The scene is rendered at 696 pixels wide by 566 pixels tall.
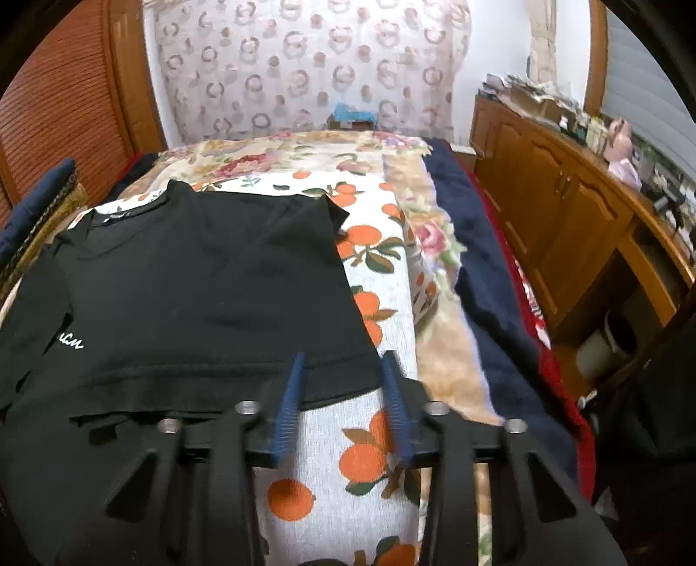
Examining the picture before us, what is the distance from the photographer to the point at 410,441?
0.220ft

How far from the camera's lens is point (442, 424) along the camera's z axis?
70mm

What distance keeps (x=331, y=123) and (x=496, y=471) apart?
6.410 ft

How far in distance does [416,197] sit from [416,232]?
0.181 meters

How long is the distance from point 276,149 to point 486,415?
1.191 m

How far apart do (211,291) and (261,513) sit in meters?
0.125

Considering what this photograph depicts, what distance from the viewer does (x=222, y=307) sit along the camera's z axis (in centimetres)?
14.1

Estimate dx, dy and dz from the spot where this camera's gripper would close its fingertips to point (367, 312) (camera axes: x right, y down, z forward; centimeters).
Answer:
(1.4, -2.3, 2.0)

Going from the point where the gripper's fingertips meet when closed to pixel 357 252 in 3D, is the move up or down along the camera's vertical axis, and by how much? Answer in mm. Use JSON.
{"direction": "up", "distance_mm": 61}

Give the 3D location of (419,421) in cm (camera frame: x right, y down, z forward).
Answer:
(2.5, 4.2, 7.5)

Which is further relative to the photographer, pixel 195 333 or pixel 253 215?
pixel 253 215

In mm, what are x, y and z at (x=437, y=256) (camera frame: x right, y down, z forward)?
(213, -71, 563)

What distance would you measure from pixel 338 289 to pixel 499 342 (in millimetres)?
403

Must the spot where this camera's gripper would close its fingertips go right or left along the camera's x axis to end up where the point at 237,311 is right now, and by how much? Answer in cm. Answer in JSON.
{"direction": "left", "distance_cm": 5.8}

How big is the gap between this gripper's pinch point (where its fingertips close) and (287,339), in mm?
30

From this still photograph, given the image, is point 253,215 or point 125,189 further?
point 125,189

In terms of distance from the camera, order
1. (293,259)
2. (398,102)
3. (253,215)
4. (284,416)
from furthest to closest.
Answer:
(398,102)
(253,215)
(293,259)
(284,416)

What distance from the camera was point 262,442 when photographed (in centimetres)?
6.5

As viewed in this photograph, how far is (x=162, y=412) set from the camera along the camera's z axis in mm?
98

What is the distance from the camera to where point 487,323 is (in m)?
0.441

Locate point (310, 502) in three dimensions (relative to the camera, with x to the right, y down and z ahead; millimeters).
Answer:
(-13, 90, 85)

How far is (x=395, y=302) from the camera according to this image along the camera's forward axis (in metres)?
0.151

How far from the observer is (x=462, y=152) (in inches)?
64.12

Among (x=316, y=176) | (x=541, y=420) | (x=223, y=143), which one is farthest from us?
(x=223, y=143)

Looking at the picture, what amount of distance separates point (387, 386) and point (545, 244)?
128.9 centimetres

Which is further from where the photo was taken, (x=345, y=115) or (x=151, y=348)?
(x=345, y=115)

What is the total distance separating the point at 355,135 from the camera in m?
1.112
